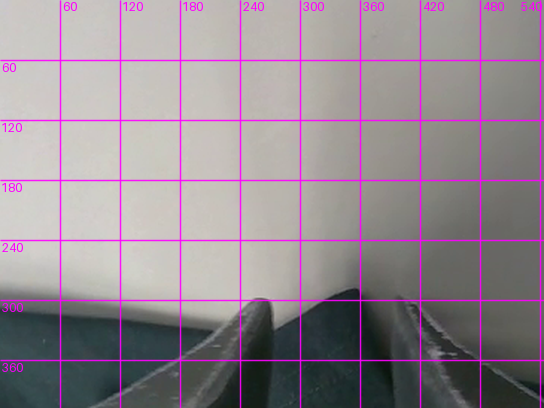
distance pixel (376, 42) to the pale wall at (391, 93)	1.3 cm.
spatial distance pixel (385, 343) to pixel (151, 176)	9.9 cm.
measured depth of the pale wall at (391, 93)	14.3 cm.
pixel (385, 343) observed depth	15.2 cm.
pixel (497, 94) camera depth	12.7 cm.
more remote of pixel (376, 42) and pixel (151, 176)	Pixel (151, 176).
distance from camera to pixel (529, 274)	12.6 cm.
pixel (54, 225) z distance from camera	24.6 cm.
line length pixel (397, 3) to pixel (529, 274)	7.1 cm.
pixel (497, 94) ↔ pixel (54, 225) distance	18.4 cm.
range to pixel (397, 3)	14.0 cm.
